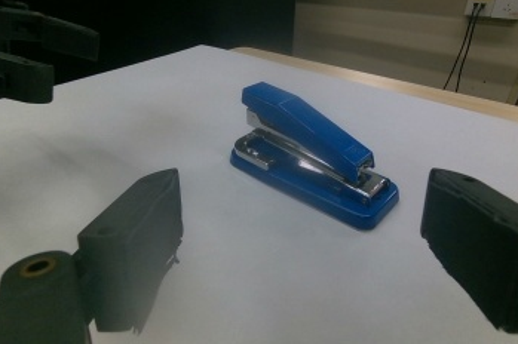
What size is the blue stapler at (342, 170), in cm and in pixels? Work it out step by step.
True span ≈ 12.8 cm
Opposite edges: (248, 123), (397, 197)
Span in pixels = sqrt((397 - 248)^2 + (197 - 123)^2) = 166 px
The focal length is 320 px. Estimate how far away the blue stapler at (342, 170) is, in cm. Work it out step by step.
Depth = focal length * true span / span in pixels = 320 * 12.8 / 166 = 24.7 cm
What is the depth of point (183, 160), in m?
0.279
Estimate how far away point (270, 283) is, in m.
0.175
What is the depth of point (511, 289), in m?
0.065
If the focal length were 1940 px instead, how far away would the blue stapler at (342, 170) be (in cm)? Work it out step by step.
Depth = focal length * true span / span in pixels = 1940 * 12.8 / 166 = 149.6 cm
